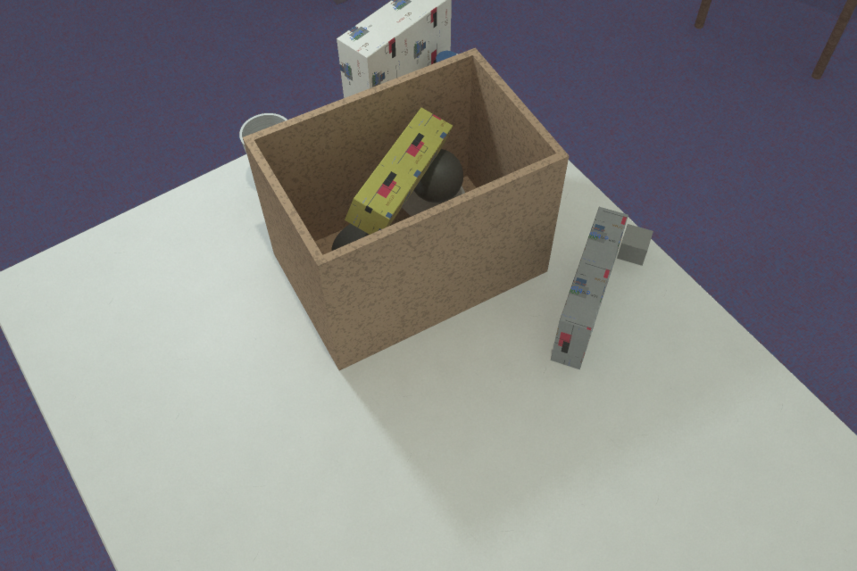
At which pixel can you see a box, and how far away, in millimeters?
(588, 288), 984 millimeters

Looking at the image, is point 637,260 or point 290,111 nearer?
point 637,260

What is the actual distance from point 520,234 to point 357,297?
21.3 cm

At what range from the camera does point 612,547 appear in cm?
91.1

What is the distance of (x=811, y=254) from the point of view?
215.3 centimetres

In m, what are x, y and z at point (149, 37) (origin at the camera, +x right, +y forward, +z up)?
(-0.859, 2.633, 0.763)

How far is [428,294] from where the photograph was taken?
1.003m

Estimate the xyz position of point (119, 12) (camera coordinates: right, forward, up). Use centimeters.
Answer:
(-97.8, 270.3, 86.5)

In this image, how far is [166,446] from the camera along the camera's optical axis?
3.214 ft

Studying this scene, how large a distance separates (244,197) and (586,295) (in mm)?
502

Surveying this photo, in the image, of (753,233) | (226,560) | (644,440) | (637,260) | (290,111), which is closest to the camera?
(226,560)

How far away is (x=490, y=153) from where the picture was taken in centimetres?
109.2

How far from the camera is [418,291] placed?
3.229 ft

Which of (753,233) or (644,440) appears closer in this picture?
(644,440)

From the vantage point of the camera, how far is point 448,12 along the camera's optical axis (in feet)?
3.794

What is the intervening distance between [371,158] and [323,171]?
6.6 centimetres

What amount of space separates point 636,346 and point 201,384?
0.530 metres

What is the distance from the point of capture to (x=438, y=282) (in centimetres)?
99.2
